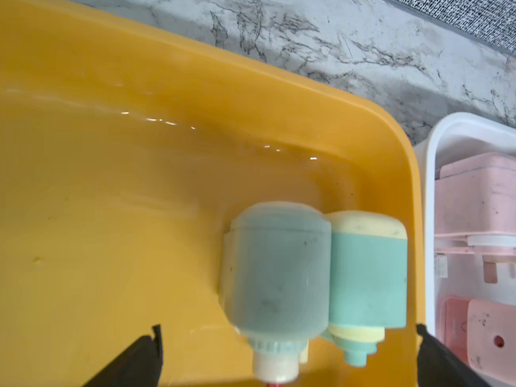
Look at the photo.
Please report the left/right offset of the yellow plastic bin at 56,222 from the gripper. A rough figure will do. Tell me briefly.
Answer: 6 in left, roughly.
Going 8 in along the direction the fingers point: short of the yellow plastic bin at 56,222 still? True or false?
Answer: False
